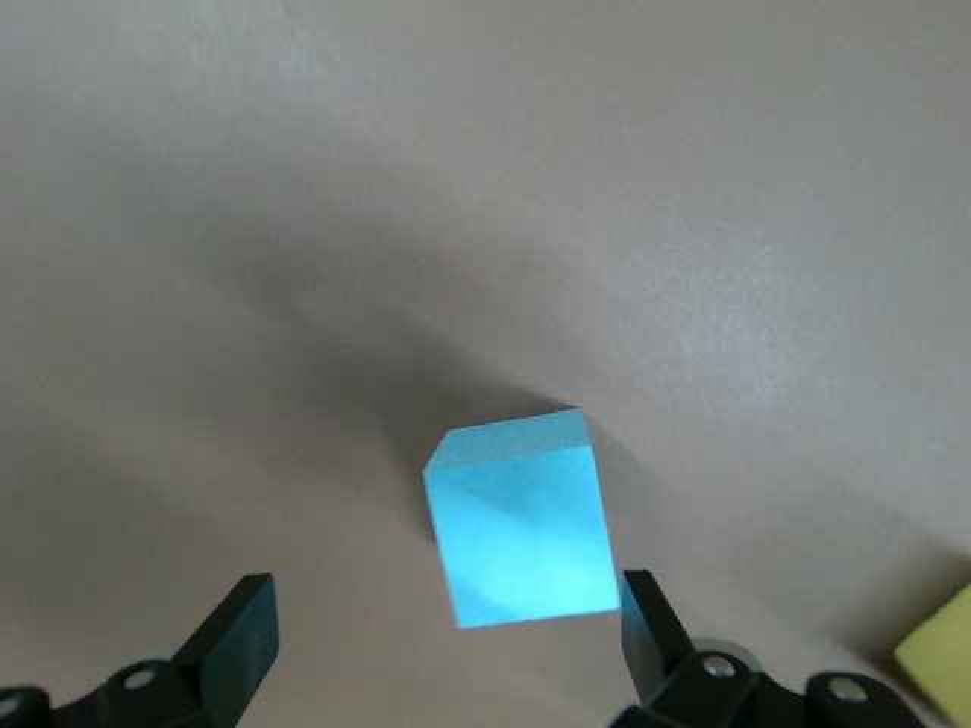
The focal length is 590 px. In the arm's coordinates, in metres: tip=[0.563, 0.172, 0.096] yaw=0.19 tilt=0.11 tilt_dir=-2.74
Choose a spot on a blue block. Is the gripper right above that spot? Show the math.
Blue block: pixel (510, 486)
Going straight down, the gripper lands at: (469, 522)
Offset right in the picture ≈ 0.015 m
Offset up in the picture ≈ 0.013 m
Picture right, in the arm's axes = (cos(yaw), sin(yaw)) = (cos(0.19), sin(0.19)) = (0.982, 0.189)
Picture up, in the arm's axes = (-sin(yaw), cos(yaw)) = (-0.189, 0.982)
Move = offset right × picture right + offset up × picture up = 0.015 × (0.982, 0.189) + 0.013 × (-0.189, 0.982) = (0.012, 0.016) m
New position = tip + move = (0.563, 0.172) + (0.012, 0.016) = (0.575, 0.188) m
Distance to move = √(0.012² + 0.016²) = 0.02000 m
Lined up (within 0.02 m)? 0.02000 ≥ 0.02, so no
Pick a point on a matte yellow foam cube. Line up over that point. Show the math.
Matte yellow foam cube: pixel (932, 655)
Going straight down, the gripper lands at: (469, 522)
Offset right in the picture ≈ 0.187 m
Offset up in the picture ≈ -0.074 m
Picture right, in the arm's axes = (cos(yaw), sin(yaw)) = (cos(0.19), sin(0.19)) = (0.982, 0.189)
Picture up, in the arm's axes = (-sin(yaw), cos(yaw)) = (-0.189, 0.982)
Move = offset right × picture right + offset up × picture up = 0.187 × (0.982, 0.189) + (-0.074) × (-0.189, 0.982) = (0.198, -0.037) m
New position = tip + move = (0.563, 0.172) + (0.198, -0.037) = (0.761, 0.135) m
Distance to move = √(0.198² + (-0.037)²) = 0.201 m
Lined up already (within 0.02 m)? 0.201 ≥ 0.02, so no
